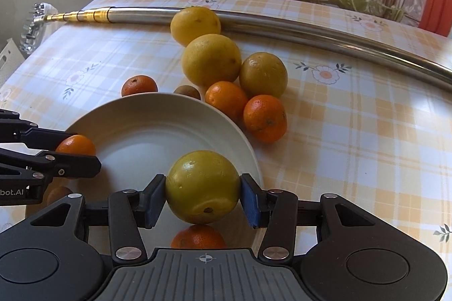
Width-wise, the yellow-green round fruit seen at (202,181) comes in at 3.9 cm.
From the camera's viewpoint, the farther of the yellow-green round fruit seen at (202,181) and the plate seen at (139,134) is the plate.
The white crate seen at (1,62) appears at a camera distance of 85.8 cm.
